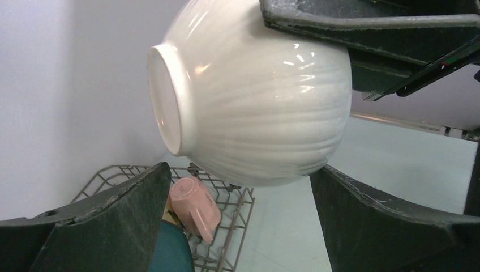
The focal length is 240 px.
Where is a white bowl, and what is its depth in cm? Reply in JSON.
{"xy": [251, 83], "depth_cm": 9.1}
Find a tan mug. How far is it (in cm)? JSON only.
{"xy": [195, 209], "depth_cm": 45.9}
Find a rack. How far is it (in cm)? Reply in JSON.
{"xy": [217, 255], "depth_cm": 47.5}
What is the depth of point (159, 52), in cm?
10.3
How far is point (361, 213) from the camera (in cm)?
8.5
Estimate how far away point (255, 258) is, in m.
0.452
